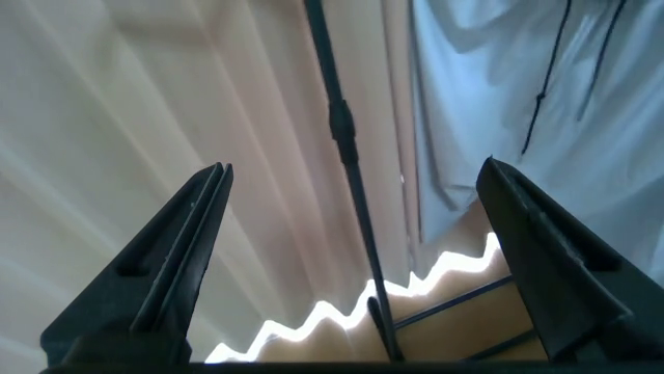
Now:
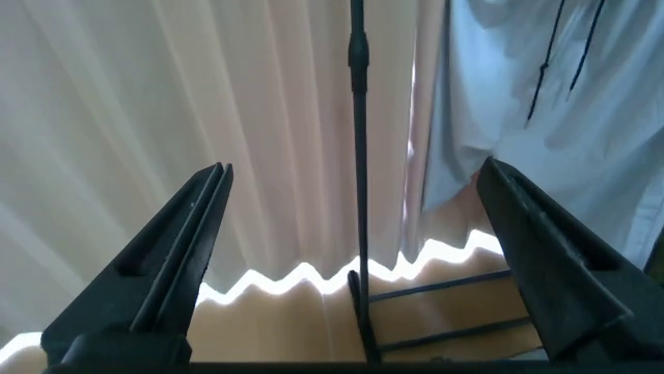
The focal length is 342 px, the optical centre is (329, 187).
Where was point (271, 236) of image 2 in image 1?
[280, 290]
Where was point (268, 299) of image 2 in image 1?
[291, 348]
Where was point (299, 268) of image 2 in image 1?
[316, 309]
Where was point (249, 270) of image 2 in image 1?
[266, 321]
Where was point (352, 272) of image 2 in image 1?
[371, 299]
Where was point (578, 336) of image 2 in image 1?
on the gripper
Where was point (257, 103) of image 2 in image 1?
[237, 172]
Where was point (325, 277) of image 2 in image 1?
[345, 313]
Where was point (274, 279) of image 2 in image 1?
[293, 327]
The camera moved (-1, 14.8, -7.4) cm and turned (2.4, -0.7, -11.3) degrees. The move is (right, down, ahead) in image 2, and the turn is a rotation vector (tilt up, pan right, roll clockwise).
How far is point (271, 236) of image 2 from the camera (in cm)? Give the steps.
Match in image 1: (280, 290)
Lens distortion: small
Corrected for the turn = (280, 290) rotated by (-2.4, 0.7, 11.3) degrees = (263, 294)
Parallax in y = 294 - 236 = 58 px
Pixels from centre = 294 - 187 = 107 px
Depth = (focal length × move down - pixels from centre × move ahead) / parallax = (342 × 14.8 - 107 × (-7.4)) / 58 = (5061.6 - (-791.8)) / 58 = 5853.4 / 58 = 100.9 cm
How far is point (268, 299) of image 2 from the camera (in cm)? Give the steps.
Match in image 1: (291, 348)
Lens distortion: small
Corrected for the turn = (291, 348) rotated by (-2.4, 0.7, 11.3) degrees = (262, 355)
Parallax in y = 355 - 299 = 56 px
Pixels from centre = 355 - 187 = 168 px
Depth = (focal length × move down - pixels from centre × move ahead) / parallax = (342 × 14.8 - 168 × (-7.4)) / 56 = (5061.6 - (-1243.2)) / 56 = 6304.8 / 56 = 112.6 cm
